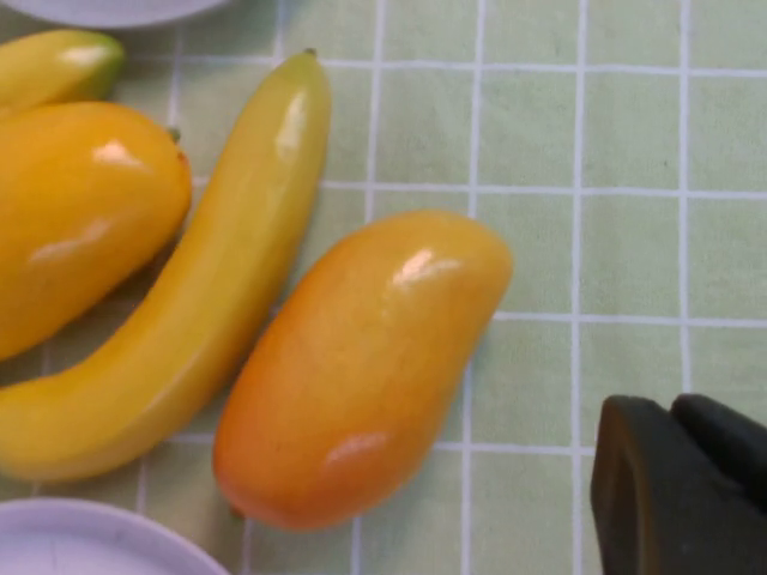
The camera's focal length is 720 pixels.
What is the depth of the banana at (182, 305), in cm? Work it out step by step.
Actual size ≈ 16.2 cm
Endpoints: (34, 479), (328, 134)
Size in the image = √((328 − 34)² + (479 − 134)²) = 453 px
Depth = focal length × actual size / size in the image = 720 × 16.2 / 453 = 25.7 cm
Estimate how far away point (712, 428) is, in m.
0.098
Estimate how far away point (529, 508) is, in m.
0.266
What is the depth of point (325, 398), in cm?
22.4
